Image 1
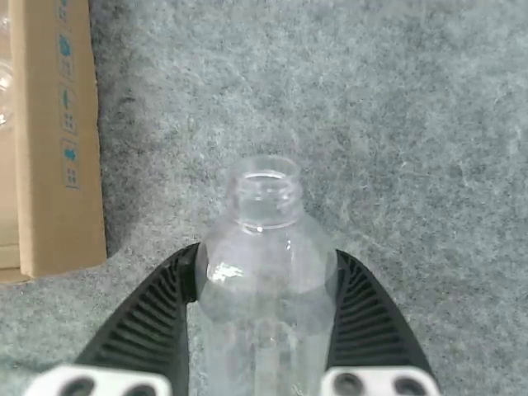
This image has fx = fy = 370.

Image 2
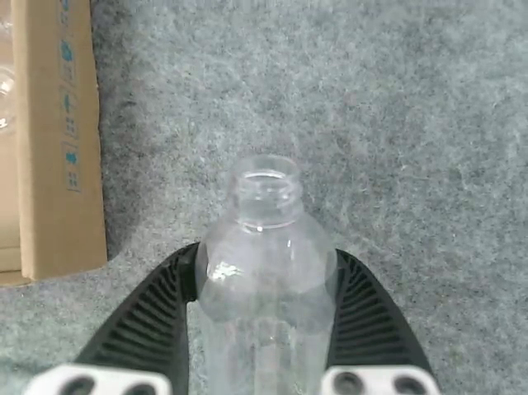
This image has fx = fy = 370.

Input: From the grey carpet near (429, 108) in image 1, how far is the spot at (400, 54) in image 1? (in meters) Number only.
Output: 0.032
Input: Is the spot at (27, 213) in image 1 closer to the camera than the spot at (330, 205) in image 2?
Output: yes
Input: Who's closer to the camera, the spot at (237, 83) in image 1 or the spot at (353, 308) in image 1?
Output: spot at (353, 308) in image 1
